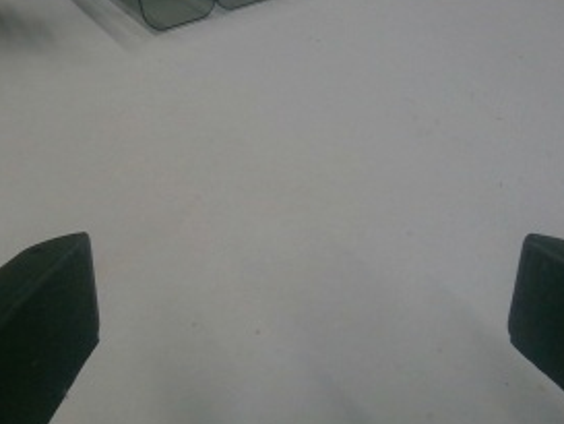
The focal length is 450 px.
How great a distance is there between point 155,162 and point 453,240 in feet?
0.46

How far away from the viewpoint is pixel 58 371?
76mm

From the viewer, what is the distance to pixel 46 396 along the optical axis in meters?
0.07

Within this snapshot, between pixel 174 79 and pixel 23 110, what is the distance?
9.2 cm

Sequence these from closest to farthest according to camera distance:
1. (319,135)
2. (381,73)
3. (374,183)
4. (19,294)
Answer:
(19,294)
(374,183)
(319,135)
(381,73)

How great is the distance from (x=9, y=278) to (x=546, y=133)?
244 mm

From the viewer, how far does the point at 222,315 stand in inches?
6.22

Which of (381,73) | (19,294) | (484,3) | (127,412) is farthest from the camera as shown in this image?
(484,3)

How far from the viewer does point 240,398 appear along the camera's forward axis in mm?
136

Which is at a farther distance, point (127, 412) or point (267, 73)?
point (267, 73)

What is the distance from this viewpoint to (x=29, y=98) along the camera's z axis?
0.882ft

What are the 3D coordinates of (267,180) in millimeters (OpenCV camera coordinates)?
(-7, -14, 210)

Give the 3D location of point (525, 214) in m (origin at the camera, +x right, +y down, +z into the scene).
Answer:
(0.100, 0.001, 0.192)

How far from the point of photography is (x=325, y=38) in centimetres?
31.8

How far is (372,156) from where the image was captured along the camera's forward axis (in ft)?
0.73

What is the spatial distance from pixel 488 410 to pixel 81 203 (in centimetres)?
17.7

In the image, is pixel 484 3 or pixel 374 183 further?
pixel 484 3

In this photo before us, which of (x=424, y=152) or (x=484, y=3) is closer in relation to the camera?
(x=424, y=152)

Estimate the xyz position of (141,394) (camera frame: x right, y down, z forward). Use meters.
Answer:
(-0.044, 0.057, 0.137)

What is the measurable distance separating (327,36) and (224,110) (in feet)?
0.37

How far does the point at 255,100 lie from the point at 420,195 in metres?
0.11

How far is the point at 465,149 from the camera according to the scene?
22.4 cm

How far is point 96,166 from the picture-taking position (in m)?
0.22
